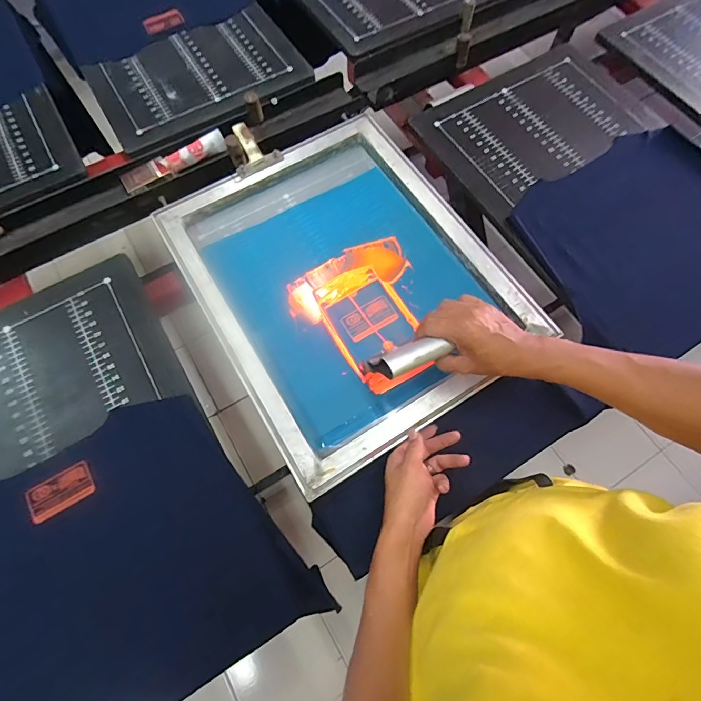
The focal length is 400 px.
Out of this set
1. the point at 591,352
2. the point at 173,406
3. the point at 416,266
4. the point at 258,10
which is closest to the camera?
the point at 591,352

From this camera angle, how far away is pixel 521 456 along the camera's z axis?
2.065 ft

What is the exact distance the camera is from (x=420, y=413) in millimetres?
536

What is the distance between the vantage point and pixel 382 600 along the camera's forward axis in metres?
0.401

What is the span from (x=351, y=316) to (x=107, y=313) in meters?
0.374

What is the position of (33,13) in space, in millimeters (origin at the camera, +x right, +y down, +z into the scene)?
(-697, -742, 886)

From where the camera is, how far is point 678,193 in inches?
31.37

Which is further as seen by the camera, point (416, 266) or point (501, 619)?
point (416, 266)

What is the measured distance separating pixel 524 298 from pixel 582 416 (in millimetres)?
183

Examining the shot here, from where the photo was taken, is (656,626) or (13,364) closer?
(656,626)

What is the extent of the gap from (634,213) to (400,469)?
854mm

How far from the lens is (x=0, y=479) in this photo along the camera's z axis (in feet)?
1.743

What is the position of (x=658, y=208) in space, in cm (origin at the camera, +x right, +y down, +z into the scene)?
(64.9, -30.0, 84.8)

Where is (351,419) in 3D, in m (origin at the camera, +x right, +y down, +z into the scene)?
(0.002, 0.096, 0.558)

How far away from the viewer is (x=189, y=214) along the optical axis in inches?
25.54

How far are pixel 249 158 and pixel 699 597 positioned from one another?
74.5 cm

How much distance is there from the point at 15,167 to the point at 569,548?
0.975 m

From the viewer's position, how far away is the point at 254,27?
0.831 meters

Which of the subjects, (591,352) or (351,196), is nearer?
(591,352)

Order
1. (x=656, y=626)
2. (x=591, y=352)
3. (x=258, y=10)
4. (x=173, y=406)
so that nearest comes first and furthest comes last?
(x=656, y=626) < (x=591, y=352) < (x=173, y=406) < (x=258, y=10)

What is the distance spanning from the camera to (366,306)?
0.616 metres

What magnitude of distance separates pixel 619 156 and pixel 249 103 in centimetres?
73.0

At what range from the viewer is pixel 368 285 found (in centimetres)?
62.6
